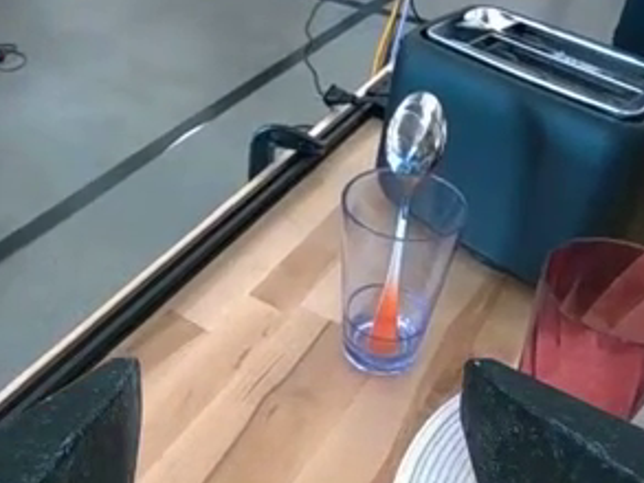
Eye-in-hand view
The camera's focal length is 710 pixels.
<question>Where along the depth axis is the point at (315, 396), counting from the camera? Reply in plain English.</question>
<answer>0.55 meters from the camera.</answer>
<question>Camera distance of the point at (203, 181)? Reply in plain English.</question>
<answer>Somewhere near 2.15 meters.</answer>
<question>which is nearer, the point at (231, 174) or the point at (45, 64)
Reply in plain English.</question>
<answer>The nearer one is the point at (231, 174).</answer>
